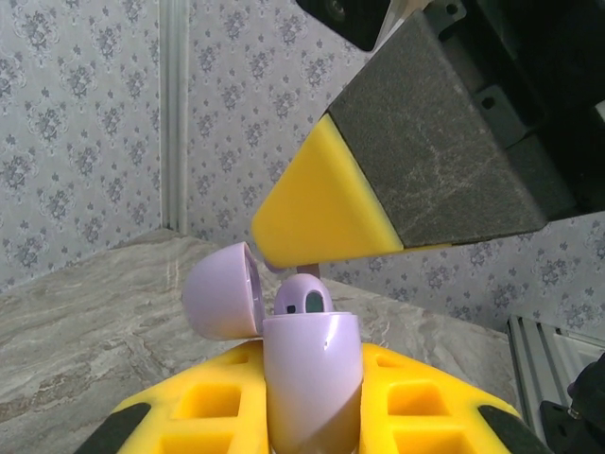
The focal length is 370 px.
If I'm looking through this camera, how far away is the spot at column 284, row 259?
9.0 centimetres
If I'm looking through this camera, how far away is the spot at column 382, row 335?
55.6 centimetres
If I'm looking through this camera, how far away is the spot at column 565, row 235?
60.0 centimetres
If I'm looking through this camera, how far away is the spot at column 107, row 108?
65.8 centimetres
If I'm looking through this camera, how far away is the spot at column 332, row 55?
66.9 centimetres
